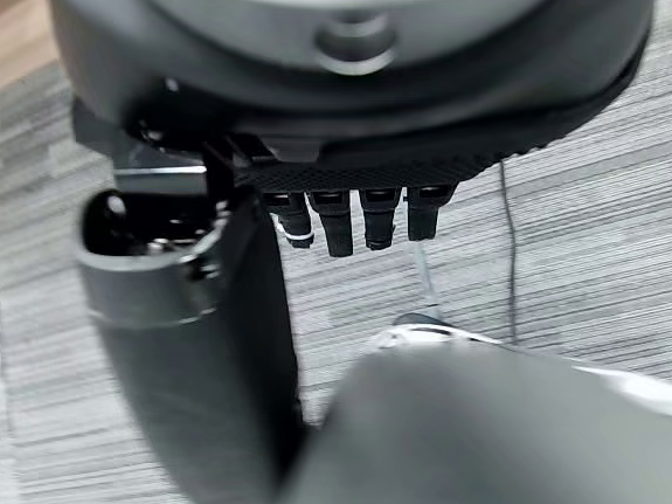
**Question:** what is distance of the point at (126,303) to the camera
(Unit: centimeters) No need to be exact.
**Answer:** 6 centimeters

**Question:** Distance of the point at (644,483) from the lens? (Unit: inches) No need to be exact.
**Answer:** 3 inches

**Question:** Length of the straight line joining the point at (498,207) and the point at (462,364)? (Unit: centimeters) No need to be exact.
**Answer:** 51 centimeters

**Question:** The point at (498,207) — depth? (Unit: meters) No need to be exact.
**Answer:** 0.56 meters

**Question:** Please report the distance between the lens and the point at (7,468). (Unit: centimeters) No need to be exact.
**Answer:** 72 centimeters

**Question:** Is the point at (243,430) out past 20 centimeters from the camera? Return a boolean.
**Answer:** False

